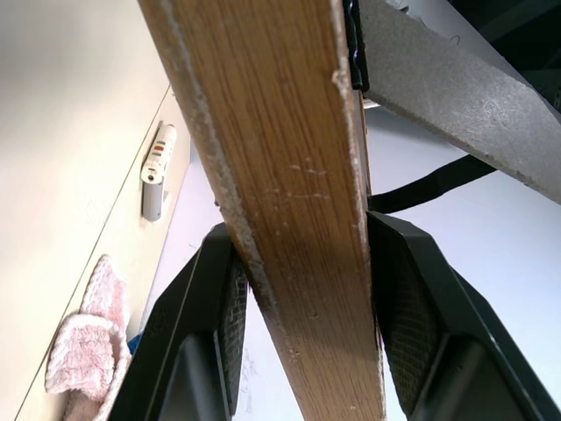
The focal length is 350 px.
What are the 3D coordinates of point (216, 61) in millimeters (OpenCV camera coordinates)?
(-10, -25, 58)

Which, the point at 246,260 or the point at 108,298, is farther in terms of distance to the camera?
the point at 108,298

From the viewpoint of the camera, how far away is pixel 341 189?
0.06 metres

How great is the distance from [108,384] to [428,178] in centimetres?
32.7

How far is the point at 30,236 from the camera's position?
21.2 cm

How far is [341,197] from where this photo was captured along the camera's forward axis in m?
0.06

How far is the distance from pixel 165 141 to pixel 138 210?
104 mm

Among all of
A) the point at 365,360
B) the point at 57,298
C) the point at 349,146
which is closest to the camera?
the point at 349,146

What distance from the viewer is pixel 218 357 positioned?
0.06 meters

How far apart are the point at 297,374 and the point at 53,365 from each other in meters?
0.26

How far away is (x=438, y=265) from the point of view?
0.217 feet

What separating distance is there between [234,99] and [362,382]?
0.08 m

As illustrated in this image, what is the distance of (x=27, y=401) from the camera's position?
0.25m

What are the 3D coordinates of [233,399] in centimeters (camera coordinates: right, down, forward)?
(-0.9, 4.0, 7.3)

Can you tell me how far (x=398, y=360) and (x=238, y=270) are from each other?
1.63 inches

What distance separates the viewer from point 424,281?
0.06 m

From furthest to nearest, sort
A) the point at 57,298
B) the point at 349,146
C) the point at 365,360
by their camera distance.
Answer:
the point at 57,298 → the point at 365,360 → the point at 349,146

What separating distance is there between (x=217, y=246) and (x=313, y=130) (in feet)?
0.11

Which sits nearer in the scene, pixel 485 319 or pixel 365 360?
pixel 485 319

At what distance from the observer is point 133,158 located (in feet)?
1.36

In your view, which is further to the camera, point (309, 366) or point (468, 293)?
point (309, 366)

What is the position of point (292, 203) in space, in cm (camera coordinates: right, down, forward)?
(0.3, -0.1, 6.5)

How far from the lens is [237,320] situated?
0.08 metres
